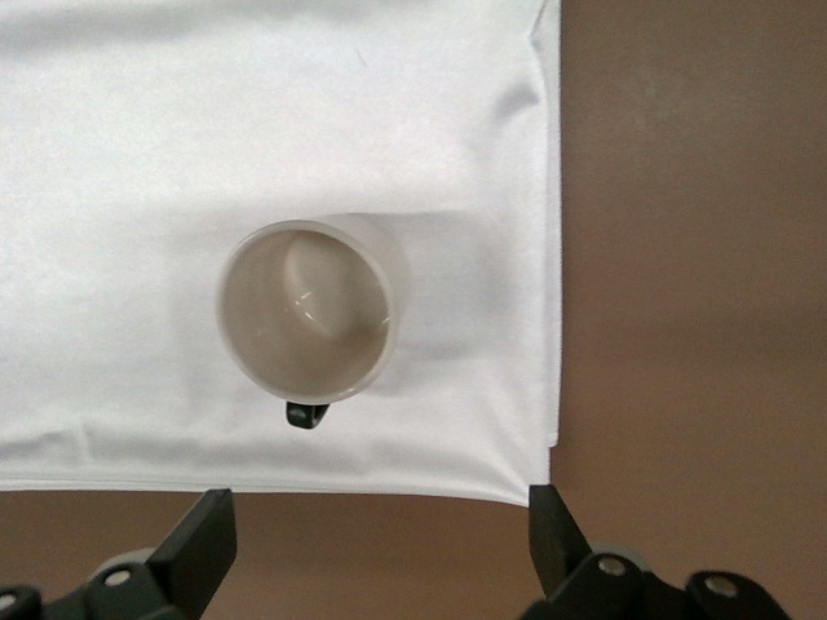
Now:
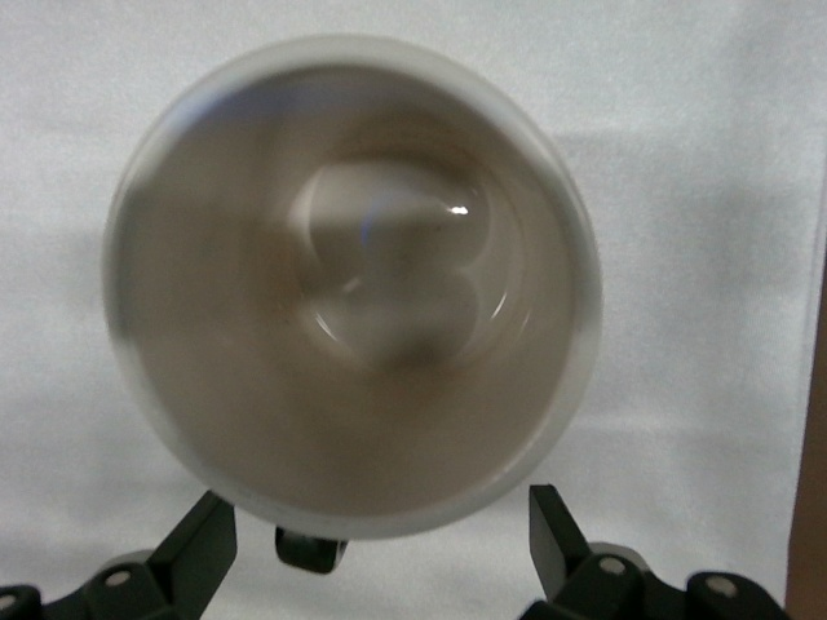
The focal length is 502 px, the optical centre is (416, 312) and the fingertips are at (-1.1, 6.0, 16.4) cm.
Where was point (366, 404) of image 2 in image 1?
[331, 353]
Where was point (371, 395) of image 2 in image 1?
[331, 348]
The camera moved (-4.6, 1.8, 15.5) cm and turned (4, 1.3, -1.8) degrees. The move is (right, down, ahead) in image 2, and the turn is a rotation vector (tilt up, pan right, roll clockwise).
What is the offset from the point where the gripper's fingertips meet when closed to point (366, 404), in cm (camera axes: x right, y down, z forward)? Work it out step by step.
Same point in image 1: (331, 353)
Lens distortion: small
Corrected for the turn = (331, 353) rotated by (-4, -1.3, 1.8) degrees = (317, 386)
Parallax in x = 317 - 366 = -49 px
Pixels from centre = 317 - 416 = -99 px
Depth = (focal length · move right - pixels from centre · move ahead) / parallax = (502 · (-4.6) - (-99) · 15.5) / (-49) = (-2309.2 - (-1534.5)) / (-49) = -774.7 / (-49) = 15.8 cm
Right of the camera = (x - centre x) · depth / focal length = (366 - 416) · 15.8 / 502 = -1.6 cm
Down from the camera = (y - centre y) · depth / focal length = (404 - 312) · 15.8 / 502 = 2.9 cm
From the fingertips = (right, down, depth) - fingertips = (-1.6, 2.9, 15.8) - (-1.1, 6.0, 16.4) = (-0.5, -3.1, -0.6) cm
Between the fingers? no
